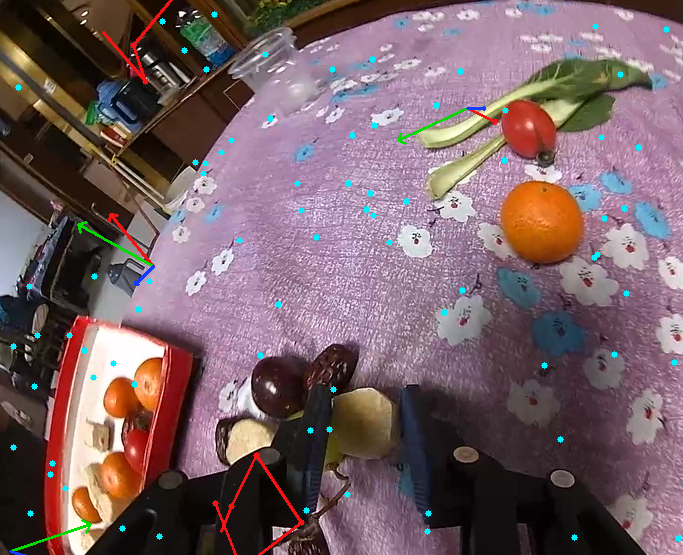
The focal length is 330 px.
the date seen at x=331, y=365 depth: 0.14 meters
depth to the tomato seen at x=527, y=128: 0.14 meters
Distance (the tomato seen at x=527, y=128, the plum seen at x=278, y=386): 0.18 meters
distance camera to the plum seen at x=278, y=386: 0.13 meters
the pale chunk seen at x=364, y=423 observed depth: 0.11 meters
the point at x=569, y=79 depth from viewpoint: 0.15 meters
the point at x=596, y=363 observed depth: 0.09 meters
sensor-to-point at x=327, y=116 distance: 0.28 meters
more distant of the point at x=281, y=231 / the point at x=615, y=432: the point at x=281, y=231
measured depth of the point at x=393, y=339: 0.14 meters
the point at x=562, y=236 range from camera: 0.11 meters
